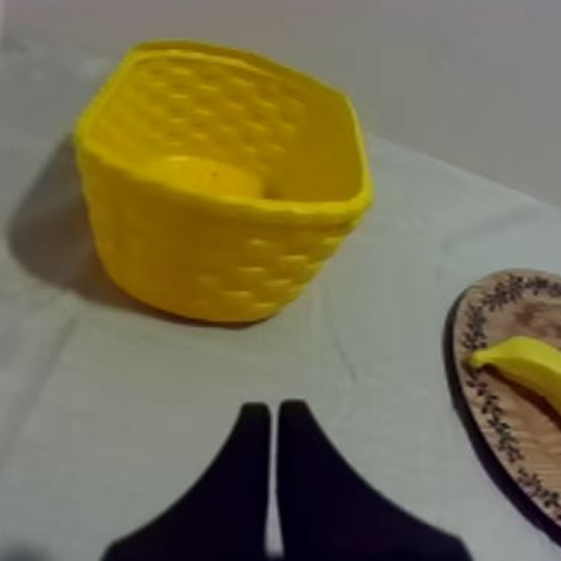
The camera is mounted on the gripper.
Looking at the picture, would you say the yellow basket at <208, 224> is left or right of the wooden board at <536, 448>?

left

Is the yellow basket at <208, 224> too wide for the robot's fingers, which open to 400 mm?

nope

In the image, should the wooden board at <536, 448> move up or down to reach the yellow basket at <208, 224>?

up

